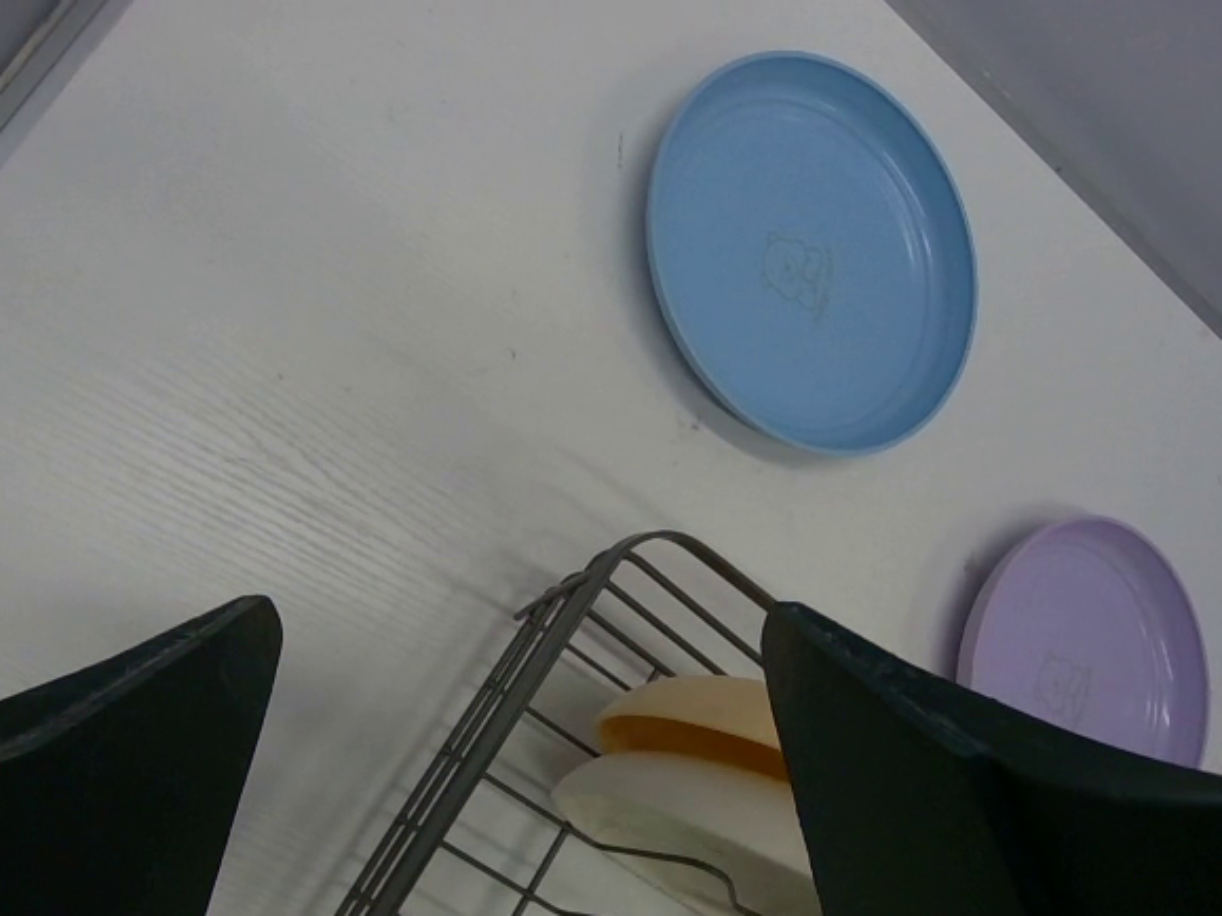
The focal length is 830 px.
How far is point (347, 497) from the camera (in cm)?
32.8
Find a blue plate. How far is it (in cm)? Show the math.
Position in the image: (809, 243)
Opposite edges: (754, 55), (867, 451)
Size in the image = √((867 - 754)² + (451 - 55)²) = 412 px
Actual size ≈ 20.0 cm
Depth = focal length × actual size / size in the image = 830 × 20.0 / 412 = 40.3 cm
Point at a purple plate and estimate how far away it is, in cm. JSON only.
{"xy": [1081, 634], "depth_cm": 48.2}
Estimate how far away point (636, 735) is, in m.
0.27
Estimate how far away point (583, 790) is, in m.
0.27
